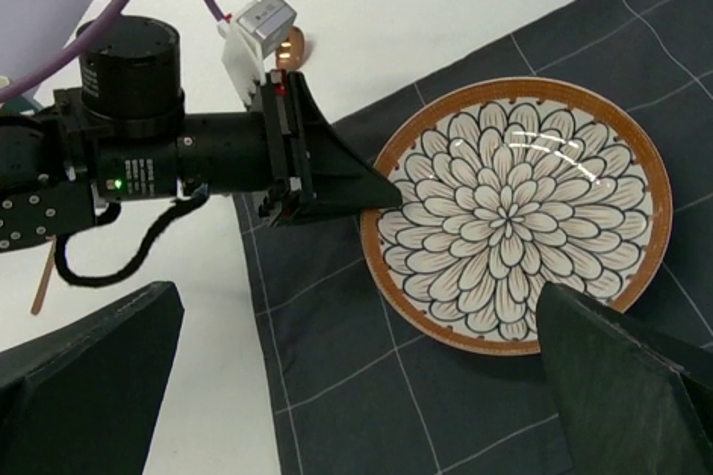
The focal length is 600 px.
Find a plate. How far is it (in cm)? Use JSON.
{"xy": [530, 182], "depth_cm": 43.7}
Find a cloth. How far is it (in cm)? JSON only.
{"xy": [412, 439], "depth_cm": 39.9}
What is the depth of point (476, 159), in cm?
45.8
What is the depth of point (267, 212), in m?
0.432
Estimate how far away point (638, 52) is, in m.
0.485
